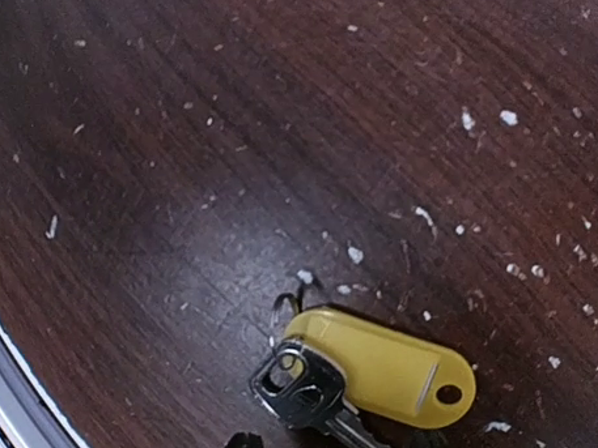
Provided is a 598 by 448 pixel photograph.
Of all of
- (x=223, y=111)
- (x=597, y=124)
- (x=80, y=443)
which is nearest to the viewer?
(x=597, y=124)

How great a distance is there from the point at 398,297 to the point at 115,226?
0.081 meters

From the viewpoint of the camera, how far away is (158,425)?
0.122m

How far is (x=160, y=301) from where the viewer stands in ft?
0.391

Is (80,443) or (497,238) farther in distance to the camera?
(80,443)

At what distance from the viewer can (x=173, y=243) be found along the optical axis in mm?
117

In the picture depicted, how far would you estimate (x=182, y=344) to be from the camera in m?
0.118

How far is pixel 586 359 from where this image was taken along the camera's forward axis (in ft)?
0.290

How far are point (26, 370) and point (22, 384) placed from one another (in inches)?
0.43

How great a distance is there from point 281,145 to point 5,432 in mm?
168

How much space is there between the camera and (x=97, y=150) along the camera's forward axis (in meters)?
0.124

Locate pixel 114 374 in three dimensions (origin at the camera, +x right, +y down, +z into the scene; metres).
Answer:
(-0.058, 0.047, 0.126)

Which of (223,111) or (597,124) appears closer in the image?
(597,124)

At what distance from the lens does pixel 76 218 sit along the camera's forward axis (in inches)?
5.01

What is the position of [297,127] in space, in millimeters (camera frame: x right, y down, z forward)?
(0, -23, 106)

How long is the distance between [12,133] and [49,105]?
0.022 metres

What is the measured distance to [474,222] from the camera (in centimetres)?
9.5

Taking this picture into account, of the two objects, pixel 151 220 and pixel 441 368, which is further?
pixel 151 220

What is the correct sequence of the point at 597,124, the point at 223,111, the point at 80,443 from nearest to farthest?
1. the point at 597,124
2. the point at 223,111
3. the point at 80,443

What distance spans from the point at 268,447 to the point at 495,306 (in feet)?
0.233

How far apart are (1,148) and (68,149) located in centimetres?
3.8

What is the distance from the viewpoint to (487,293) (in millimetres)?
95

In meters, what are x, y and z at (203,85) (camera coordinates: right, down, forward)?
(-0.026, -0.037, 0.113)
